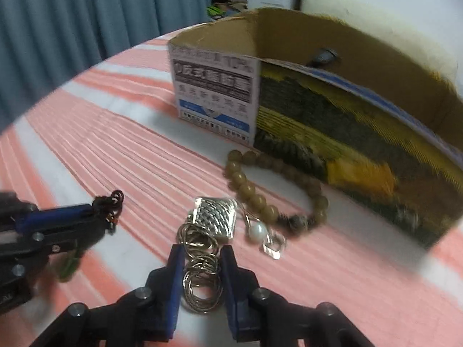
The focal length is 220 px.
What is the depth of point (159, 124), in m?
0.213
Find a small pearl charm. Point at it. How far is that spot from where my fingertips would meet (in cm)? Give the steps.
Where the fingertips would meet: at (202, 253), depth ≈ 12.9 cm
Small pearl charm: at (257, 232), depth ≈ 13.8 cm
Forward = object depth - fingertip depth = 13.8 - 12.9 = 0.9 cm
Right of the fingertips ≈ 3.6 cm
Down from the fingertips ≈ -1.1 cm
Total distance = sqrt(forward^2 + right^2 + down^2) = sqrt(0.9^2 + 3.6^2 + (-1.1)^2) = 3.9 cm
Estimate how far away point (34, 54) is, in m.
0.725
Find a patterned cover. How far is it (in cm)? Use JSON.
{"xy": [110, 129], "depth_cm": 21.7}
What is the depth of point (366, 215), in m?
0.134
